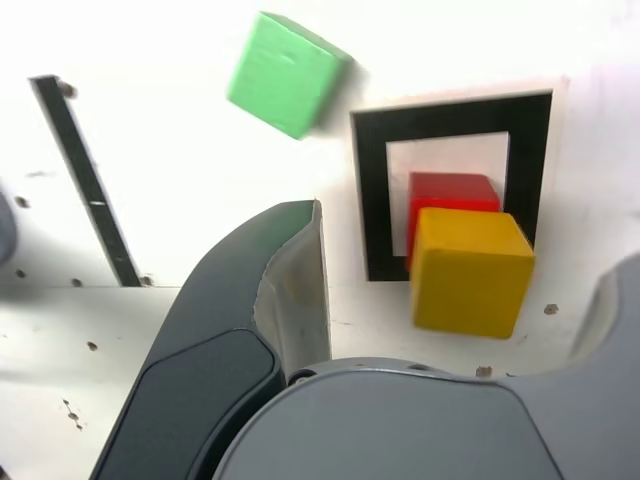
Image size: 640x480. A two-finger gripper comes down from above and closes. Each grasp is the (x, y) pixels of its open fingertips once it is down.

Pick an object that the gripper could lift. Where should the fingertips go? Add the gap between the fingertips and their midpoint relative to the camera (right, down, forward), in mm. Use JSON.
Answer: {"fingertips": [[365, 231], [564, 261]], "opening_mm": 88, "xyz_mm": [66, 3, 176]}

